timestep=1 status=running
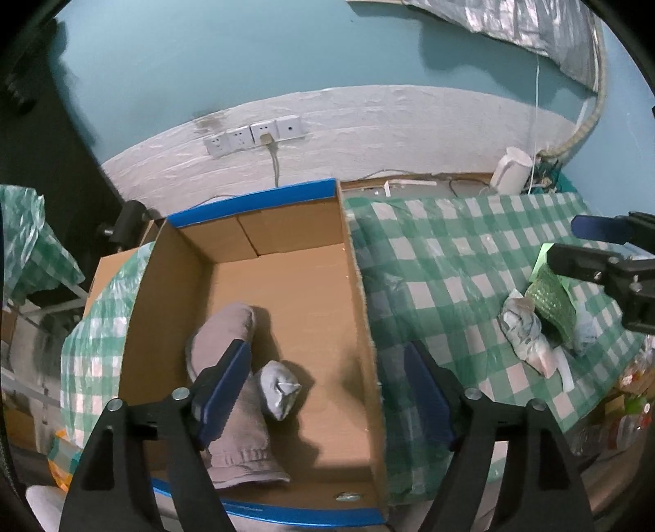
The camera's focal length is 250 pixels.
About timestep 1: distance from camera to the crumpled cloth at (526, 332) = 0.219 m
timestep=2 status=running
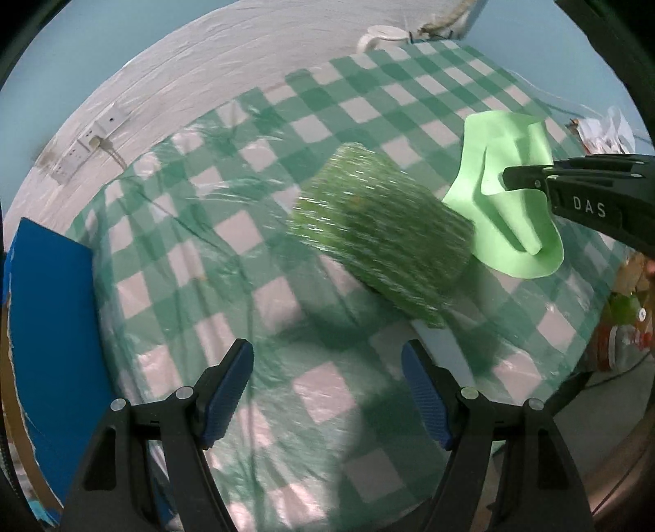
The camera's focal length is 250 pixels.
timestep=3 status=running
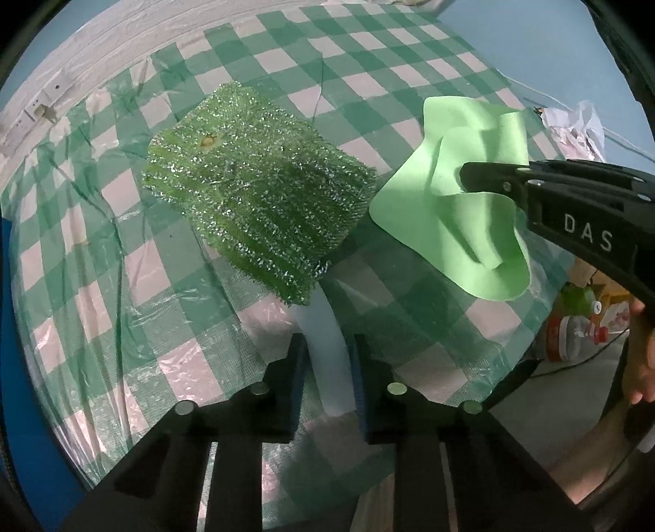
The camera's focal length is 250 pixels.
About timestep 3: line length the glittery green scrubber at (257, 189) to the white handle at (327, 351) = 0.079 m
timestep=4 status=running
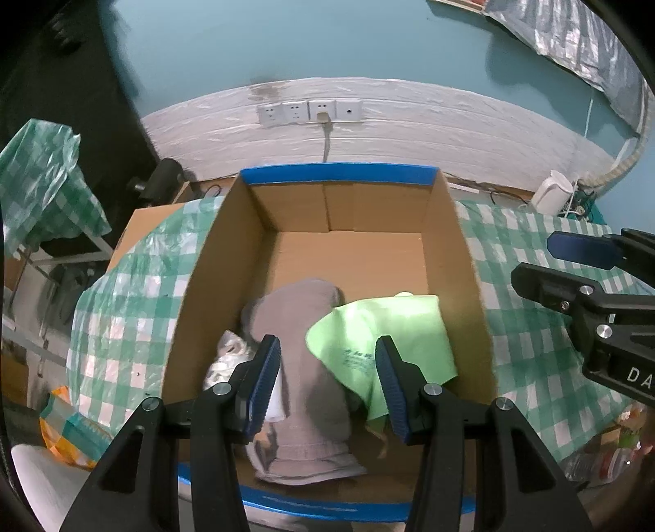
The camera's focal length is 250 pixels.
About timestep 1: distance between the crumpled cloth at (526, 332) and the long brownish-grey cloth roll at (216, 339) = 0.355 m
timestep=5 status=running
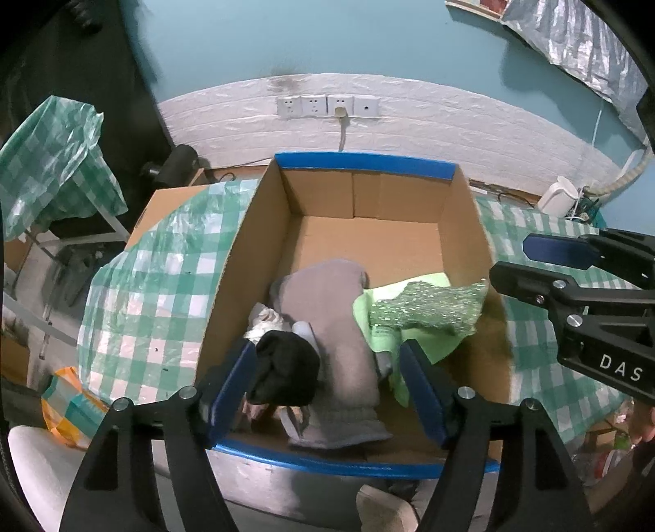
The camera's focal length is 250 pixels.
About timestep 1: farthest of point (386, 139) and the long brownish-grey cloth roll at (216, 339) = point (386, 139)
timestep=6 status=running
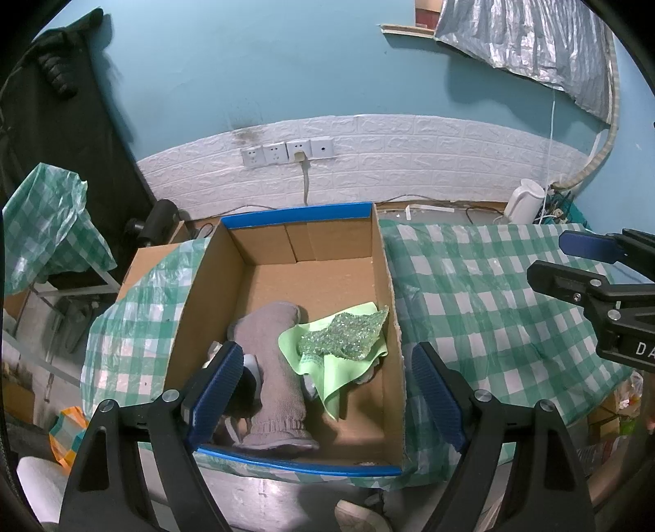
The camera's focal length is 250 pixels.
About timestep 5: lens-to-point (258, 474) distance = 0.447 m
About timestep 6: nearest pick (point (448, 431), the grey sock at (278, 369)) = point (448, 431)
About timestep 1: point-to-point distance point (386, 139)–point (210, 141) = 0.610 m
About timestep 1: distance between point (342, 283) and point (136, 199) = 1.040 m
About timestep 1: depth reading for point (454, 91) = 0.589 m
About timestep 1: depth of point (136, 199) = 0.827 m
